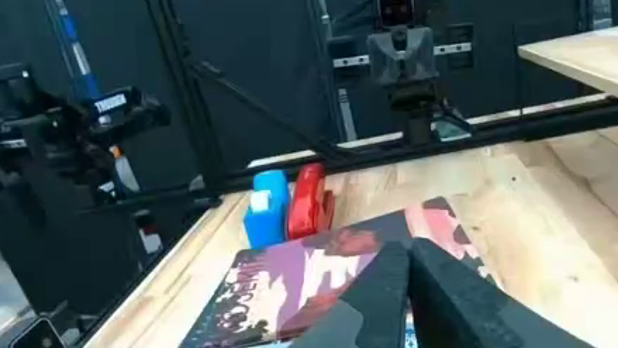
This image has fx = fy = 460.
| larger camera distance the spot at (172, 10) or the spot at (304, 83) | spot at (304, 83) |
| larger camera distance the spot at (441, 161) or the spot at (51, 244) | spot at (51, 244) |
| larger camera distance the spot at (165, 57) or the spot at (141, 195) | spot at (141, 195) |
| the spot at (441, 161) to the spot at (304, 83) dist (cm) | 96.1 |
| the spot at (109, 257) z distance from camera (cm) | 198.4 |
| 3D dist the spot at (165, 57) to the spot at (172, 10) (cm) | 7.2 |
